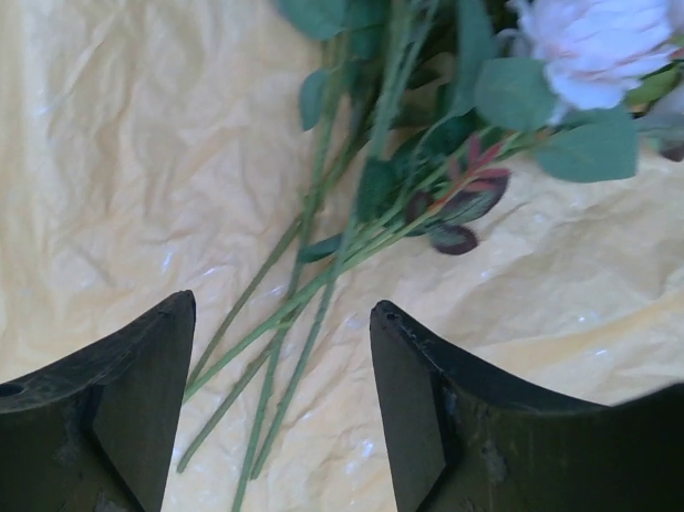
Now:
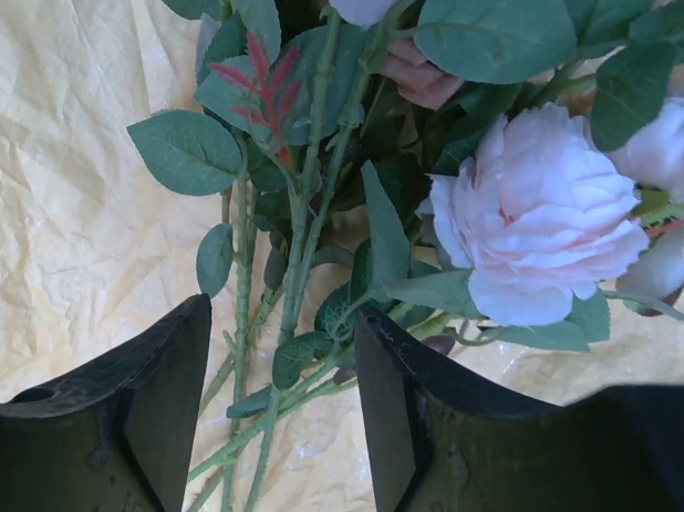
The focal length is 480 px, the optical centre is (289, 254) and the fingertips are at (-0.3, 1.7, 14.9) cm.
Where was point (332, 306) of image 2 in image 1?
[404, 154]
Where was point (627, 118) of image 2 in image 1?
out of view
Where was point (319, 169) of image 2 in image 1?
out of view
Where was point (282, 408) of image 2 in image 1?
[351, 253]
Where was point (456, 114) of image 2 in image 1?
out of view
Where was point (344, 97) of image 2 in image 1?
out of view
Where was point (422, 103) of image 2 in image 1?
out of view
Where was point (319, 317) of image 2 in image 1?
[391, 164]
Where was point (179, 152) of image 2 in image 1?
out of view
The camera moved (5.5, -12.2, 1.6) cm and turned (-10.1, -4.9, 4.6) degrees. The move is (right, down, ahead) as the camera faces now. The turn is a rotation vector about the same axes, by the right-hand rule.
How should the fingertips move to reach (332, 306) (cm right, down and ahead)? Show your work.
Same point in image 1: (404, 154)
Lens distortion: small
With the camera's turn undone = (404, 154) rotated by (10.1, 4.9, -4.6) degrees = (444, 46)
Parallax in y = 46 - 306 = -260 px
Pixels from centre = 46 - 254 = -208 px
Depth = (focal length × move down - pixels from centre × move ahead) / parallax = (480 × (-12.2) - (-208) × 1.6) / (-260) = (-5856 - (-332.8)) / (-260) = -5523.2 / (-260) = 21.2 cm
Right of the camera = (x - centre x) × depth / focal length = (332 - 289) × 21.2 / 480 = 1.9 cm
Down from the camera = (y - centre y) × depth / focal length = (306 - 254) × 21.2 / 480 = 2.3 cm
From the fingertips = (right, down, depth) - fingertips = (1.9, 2.3, 21.2) - (-0.3, 1.7, 14.9) = (2.2, 0.6, 6.3) cm
If I closed now, would that point be between the fingertips? no
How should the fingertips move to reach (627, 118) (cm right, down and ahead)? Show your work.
Same point in image 1: out of view, so can't triangulate
Estimated depth ≈ 13.1 cm
Right of the camera = (x - centre x) × depth / focal length = (627 - 289) × 13.1 / 480 = 9.2 cm
Down from the camera = (y - centre y) × depth / focal length = (118 - 254) × 13.1 / 480 = -3.7 cm
From the fingertips = (right, down, depth) - fingertips = (9.2, -3.7, 13.1) - (-0.3, 1.7, 14.9) = (9.5, -5.4, -1.8) cm
If I closed now, would that point be between the fingertips? no
